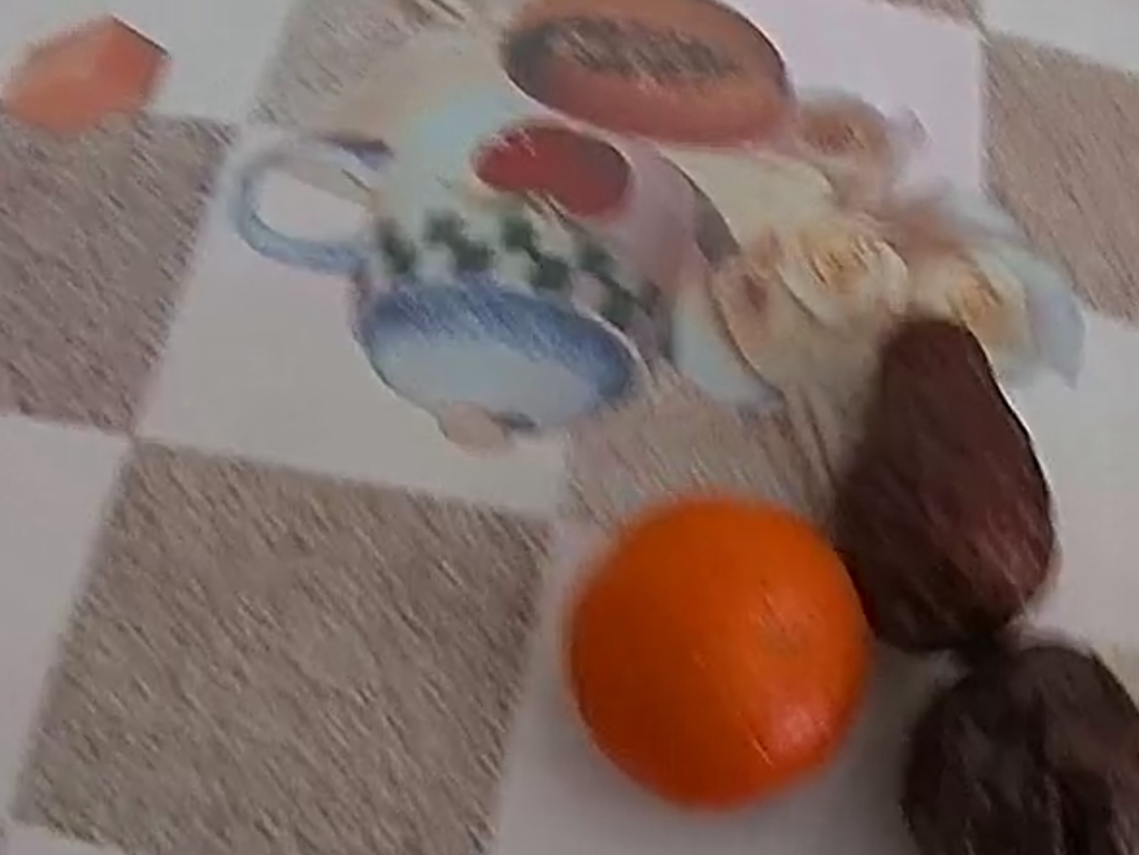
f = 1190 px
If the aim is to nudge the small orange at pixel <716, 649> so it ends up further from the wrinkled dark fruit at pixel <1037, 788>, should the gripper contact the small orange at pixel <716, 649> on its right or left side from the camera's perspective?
right

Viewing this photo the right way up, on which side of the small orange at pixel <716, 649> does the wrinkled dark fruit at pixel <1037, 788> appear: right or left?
right

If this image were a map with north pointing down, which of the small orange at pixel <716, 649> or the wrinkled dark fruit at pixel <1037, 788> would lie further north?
the wrinkled dark fruit

